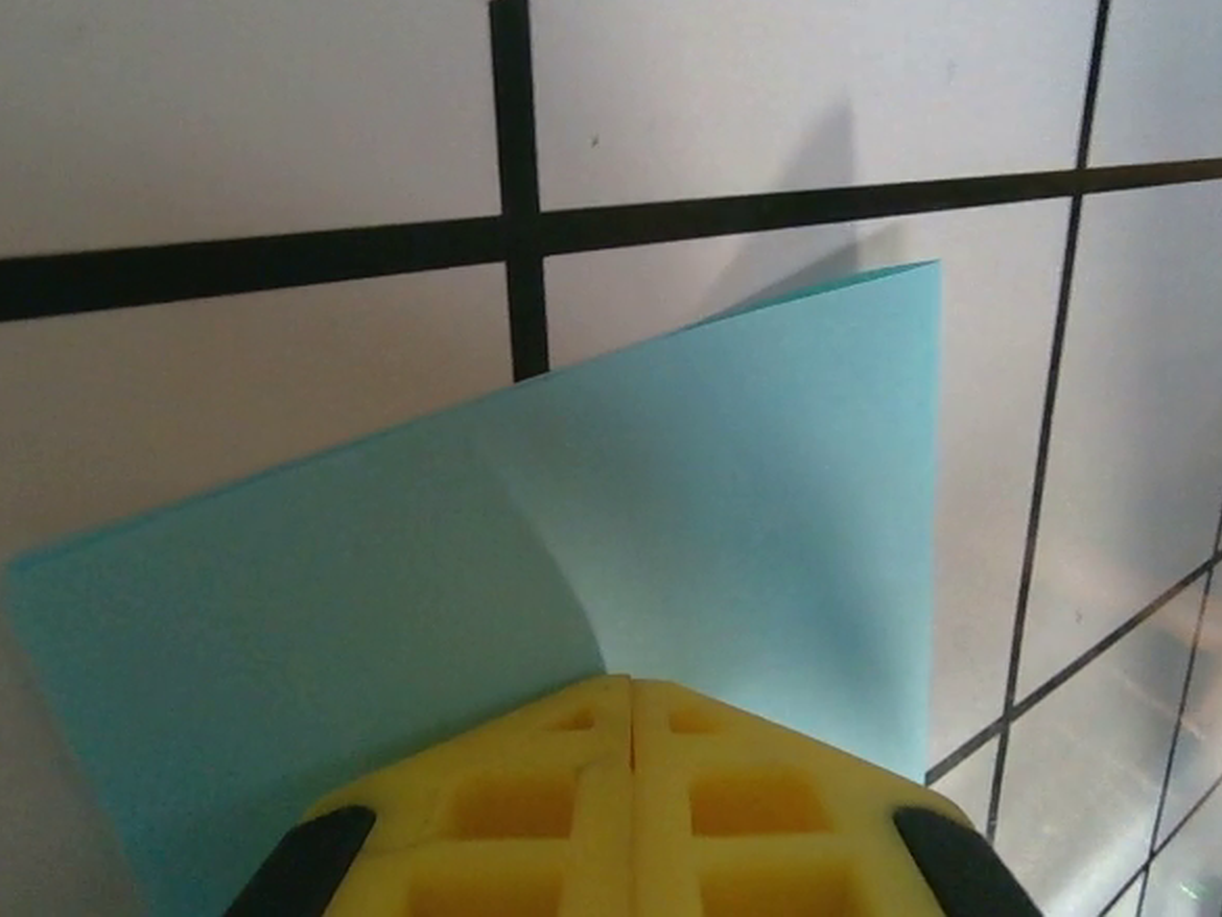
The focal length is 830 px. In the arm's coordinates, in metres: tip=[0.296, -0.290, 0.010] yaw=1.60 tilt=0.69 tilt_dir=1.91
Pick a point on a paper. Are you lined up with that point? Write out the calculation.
Paper: pixel (692, 508)
Spot straight below the gripper: (620, 717)
Gap right in the picture ≈ 0.010 m
Gap up in the picture ≈ 0.024 m
Picture right, in the arm's axes = (cos(yaw), sin(yaw)) = (cos(1.60), sin(1.60)) = (-0.029, 1.000)
Picture up, in the arm's axes = (-sin(yaw), cos(yaw)) = (-1.000, -0.029)
Move = gap right × picture right + gap up × picture up = 0.010 × (-0.029, 1.000) + 0.024 × (-1.000, -0.029) = (-0.024, 0.009) m
Target = tip + move = (0.296, -0.290) + (-0.024, 0.009) = (0.272, -0.281) m
Length of the move = √((-0.024)² + 0.009²) = 0.026 m
Lined up (within 0.02 m)? 0.026 ≥ 0.02, so no
